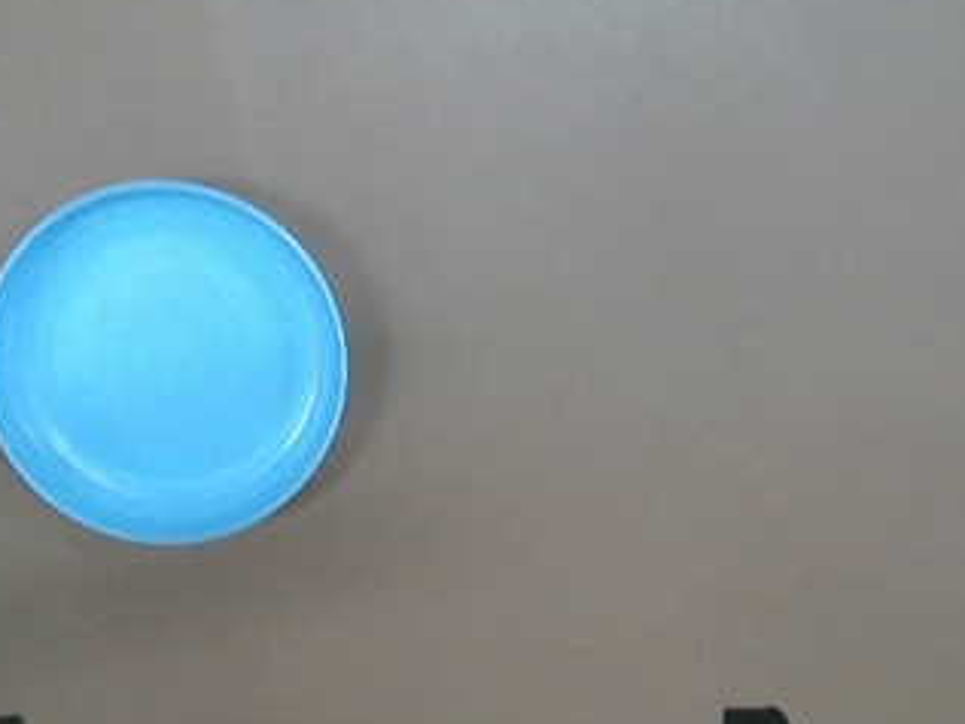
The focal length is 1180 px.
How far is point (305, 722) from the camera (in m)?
0.68
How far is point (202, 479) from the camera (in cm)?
64.9
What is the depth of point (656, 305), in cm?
65.2
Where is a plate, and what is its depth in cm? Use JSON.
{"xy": [159, 327], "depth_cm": 63.7}
